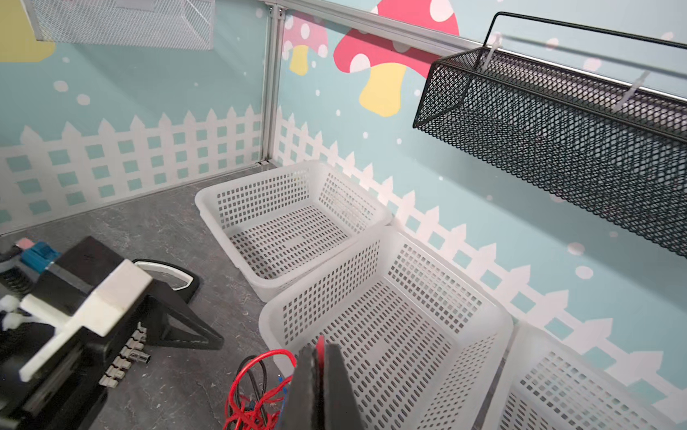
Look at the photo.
In this image, the depth of the point at [515, 334] is roughly 48 cm.
In this image, the depth of the point at [287, 177] is roughly 66 cm.
Ranking the point at [170, 70] and the point at [275, 308] by depth, the farther comes out as the point at [170, 70].
